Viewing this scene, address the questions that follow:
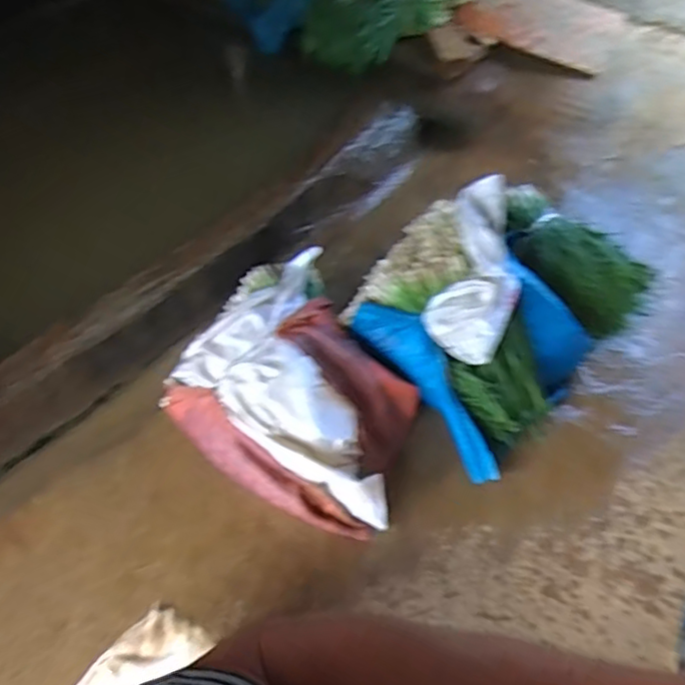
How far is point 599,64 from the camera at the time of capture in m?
2.37

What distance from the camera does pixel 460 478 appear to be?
1.59 meters

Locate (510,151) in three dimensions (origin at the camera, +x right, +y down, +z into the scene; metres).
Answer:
(0.616, -0.701, 2.348)

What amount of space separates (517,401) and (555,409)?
191 millimetres

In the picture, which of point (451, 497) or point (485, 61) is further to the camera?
point (485, 61)

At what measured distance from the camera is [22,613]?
4.689 ft

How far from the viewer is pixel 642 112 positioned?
2.29 m

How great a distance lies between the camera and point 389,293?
160.4cm

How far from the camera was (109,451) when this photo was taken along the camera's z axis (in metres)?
1.66

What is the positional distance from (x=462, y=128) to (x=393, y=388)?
127.7 centimetres

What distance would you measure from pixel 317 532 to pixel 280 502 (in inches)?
4.43

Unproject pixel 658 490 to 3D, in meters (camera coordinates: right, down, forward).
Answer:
(0.768, 0.359, 1.553)

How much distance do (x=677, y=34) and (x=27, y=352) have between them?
2452 mm

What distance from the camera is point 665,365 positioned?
5.845 ft

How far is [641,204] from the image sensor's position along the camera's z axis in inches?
84.02

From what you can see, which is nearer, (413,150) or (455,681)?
(455,681)

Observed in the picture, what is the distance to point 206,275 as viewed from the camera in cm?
191.9

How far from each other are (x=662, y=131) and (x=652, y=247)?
53.4cm

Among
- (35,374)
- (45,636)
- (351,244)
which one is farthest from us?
(351,244)

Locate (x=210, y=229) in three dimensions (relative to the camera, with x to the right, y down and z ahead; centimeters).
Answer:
(-41.3, -35.3, 200.5)

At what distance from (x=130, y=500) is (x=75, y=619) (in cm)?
27.8

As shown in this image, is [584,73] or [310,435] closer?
[310,435]

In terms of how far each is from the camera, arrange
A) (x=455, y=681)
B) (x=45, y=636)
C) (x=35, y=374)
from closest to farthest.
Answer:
(x=455, y=681) → (x=45, y=636) → (x=35, y=374)
